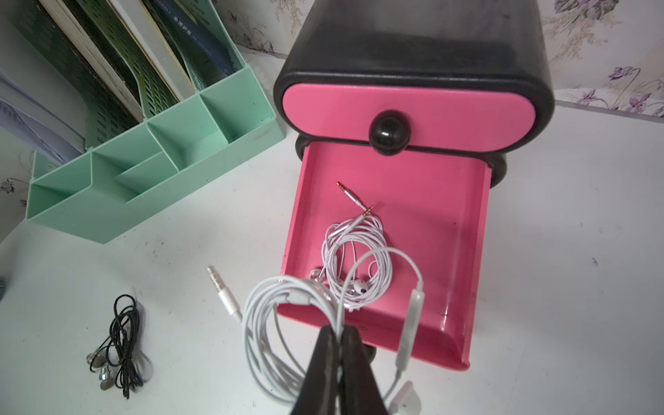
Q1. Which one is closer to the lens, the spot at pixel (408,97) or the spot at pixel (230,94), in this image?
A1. the spot at pixel (408,97)

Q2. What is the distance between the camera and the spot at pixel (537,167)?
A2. 12.0 inches

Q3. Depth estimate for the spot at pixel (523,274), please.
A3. 10.1 inches

